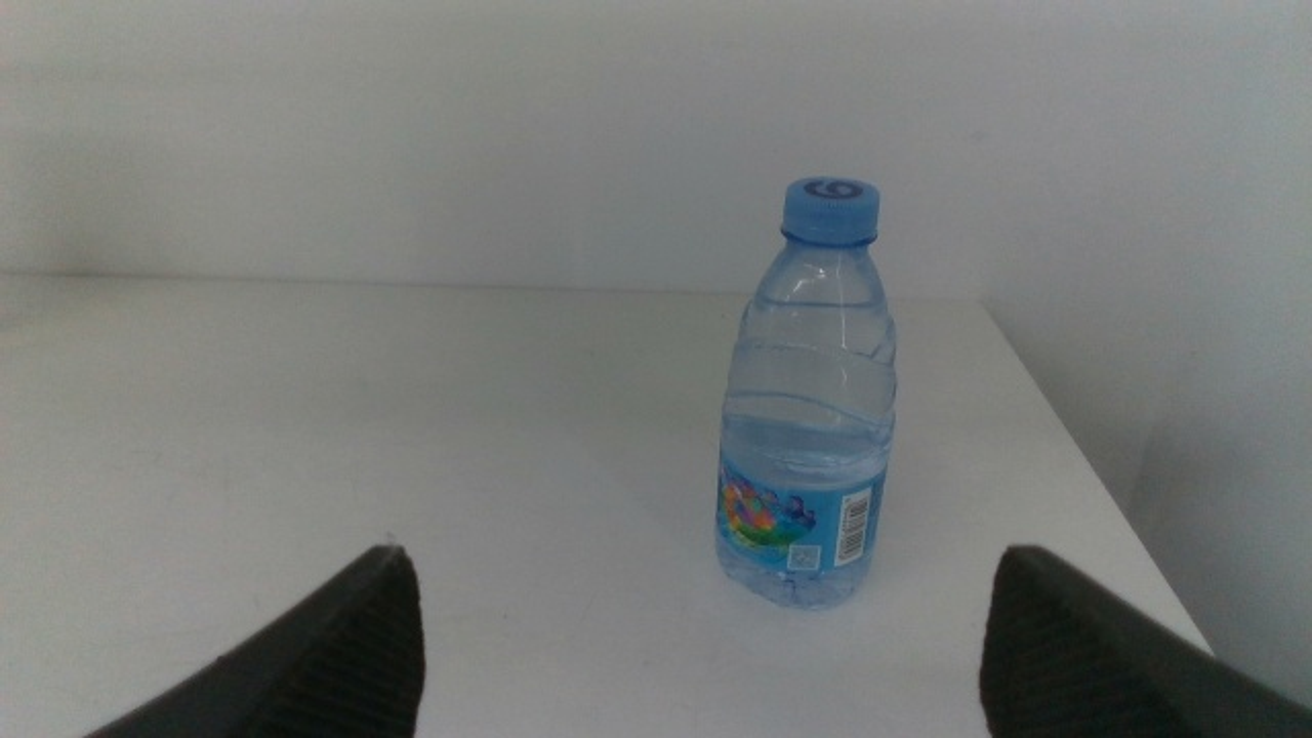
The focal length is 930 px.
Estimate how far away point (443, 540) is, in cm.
41.0
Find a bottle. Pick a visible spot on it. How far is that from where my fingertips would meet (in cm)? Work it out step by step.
Where the fingertips would meet: pixel (706, 615), depth ≈ 11.9 cm
Bottle: pixel (812, 380), depth ≈ 32.6 cm
Forward = object depth - fingertip depth = 32.6 - 11.9 = 20.7 cm
Right of the fingertips ≈ 4.9 cm
Down from the fingertips ≈ -2.7 cm
Distance = √(forward² + right² + down²) = √(20.7² + 4.9² + (-2.7)²) = 21.4 cm
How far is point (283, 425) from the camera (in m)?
0.483
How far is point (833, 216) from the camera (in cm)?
29.6
